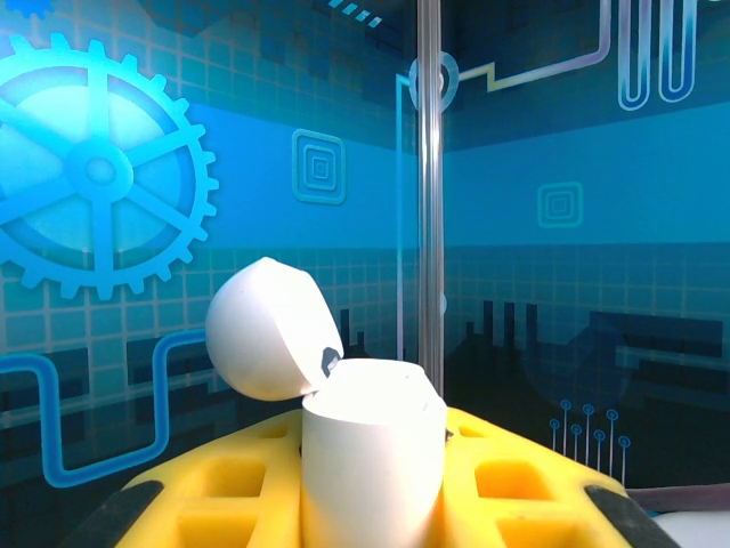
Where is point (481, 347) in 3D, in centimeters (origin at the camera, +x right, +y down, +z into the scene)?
(22.9, 14.5, 86.8)

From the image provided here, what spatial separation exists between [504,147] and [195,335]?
62.0 cm

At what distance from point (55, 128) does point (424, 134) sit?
0.642 metres

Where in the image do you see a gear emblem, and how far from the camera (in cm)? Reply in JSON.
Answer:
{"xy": [99, 171], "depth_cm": 50.1}

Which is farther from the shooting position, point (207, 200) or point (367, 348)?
point (367, 348)

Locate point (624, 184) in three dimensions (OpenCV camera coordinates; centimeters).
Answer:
(40.4, -13.8, 68.6)

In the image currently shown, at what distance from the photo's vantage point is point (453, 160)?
89.3 centimetres

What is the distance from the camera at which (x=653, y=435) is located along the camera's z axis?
0.671m

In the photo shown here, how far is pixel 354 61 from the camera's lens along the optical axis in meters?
0.784

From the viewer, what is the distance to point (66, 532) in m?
0.479

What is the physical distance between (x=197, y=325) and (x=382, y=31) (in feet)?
2.086

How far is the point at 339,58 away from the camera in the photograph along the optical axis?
0.759m

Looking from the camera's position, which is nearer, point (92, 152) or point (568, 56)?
point (92, 152)

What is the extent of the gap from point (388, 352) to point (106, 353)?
498 millimetres

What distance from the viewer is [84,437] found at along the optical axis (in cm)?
49.2

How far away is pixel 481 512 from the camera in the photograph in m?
0.054

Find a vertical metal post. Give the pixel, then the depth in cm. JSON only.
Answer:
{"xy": [429, 171], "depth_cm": 90.7}

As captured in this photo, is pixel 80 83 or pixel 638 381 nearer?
pixel 80 83

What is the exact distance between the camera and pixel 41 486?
46.2 cm
